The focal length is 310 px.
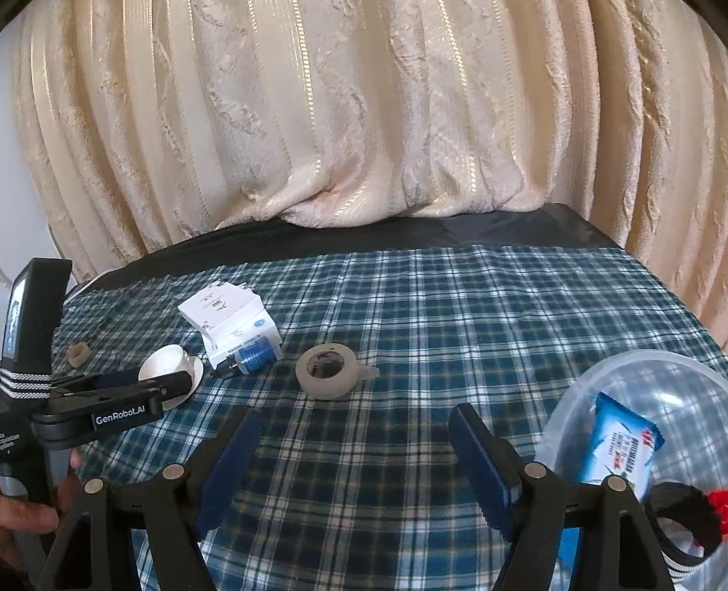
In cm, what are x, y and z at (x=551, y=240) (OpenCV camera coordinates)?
(23.3, -7.4, 33.2)

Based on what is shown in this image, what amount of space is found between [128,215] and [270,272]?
424 millimetres

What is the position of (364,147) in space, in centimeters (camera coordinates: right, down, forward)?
(0.1, -21.2, 40.7)

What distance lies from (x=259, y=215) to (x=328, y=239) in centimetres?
13.7

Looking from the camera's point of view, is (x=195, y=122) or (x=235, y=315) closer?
(x=235, y=315)

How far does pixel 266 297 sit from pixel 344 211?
0.591 feet

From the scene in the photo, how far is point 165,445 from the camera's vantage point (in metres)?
0.166

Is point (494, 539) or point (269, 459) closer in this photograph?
point (494, 539)

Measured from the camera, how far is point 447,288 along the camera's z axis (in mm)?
273

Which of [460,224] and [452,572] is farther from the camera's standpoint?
[460,224]

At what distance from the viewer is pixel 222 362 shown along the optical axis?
21.1cm

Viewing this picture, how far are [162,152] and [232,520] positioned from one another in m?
0.544

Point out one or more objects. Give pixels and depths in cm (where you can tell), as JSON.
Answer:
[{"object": "blue packet", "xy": [622, 450]}, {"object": "black strap", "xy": [675, 525]}, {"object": "clear bowl", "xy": [705, 375]}, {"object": "white tape roll", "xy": [327, 370], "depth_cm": 20.6}, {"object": "cup", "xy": [166, 362], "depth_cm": 20.7}]

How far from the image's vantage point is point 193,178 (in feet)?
1.414

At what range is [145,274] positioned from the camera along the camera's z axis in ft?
1.363

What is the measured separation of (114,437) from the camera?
0.170 m

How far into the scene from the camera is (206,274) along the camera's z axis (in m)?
0.372

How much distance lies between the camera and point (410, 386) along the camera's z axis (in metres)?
0.189
